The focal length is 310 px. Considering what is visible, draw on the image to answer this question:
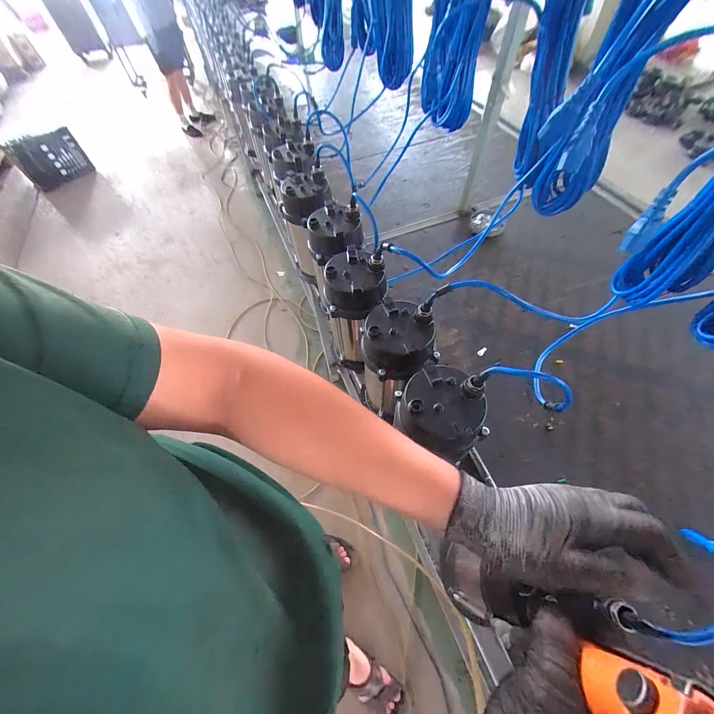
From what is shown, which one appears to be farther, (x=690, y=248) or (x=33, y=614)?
(x=690, y=248)

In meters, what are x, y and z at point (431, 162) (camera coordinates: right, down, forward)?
(0.281, -0.733, 1.170)

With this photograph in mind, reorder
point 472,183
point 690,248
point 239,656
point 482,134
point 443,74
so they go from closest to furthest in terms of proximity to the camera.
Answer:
point 239,656 → point 690,248 → point 443,74 → point 482,134 → point 472,183

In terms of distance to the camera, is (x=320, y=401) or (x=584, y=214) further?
(x=584, y=214)

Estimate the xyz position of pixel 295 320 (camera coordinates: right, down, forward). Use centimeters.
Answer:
(-35.5, -21.0, 180.2)

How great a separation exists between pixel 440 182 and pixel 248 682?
120.0cm

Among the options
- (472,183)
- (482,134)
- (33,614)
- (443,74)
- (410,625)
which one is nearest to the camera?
(33,614)

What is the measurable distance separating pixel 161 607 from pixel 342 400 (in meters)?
0.19

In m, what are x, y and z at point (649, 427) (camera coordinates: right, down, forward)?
(0.605, 0.146, 0.642)

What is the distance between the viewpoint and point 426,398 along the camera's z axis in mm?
424

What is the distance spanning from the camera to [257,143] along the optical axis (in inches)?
38.69

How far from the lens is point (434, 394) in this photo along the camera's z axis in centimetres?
42.7

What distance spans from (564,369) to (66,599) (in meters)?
0.85

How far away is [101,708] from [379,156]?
1.41 m

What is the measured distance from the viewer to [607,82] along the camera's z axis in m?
0.38

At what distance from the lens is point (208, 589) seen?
206 mm

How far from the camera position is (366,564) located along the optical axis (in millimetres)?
1212

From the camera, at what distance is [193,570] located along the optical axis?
20.3 centimetres

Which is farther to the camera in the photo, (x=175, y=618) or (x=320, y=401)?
(x=320, y=401)

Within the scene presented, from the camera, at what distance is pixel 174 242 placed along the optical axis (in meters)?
2.02

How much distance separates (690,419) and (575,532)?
65.5 cm

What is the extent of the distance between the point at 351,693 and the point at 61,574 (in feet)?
4.33

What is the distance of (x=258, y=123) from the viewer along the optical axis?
0.87 m
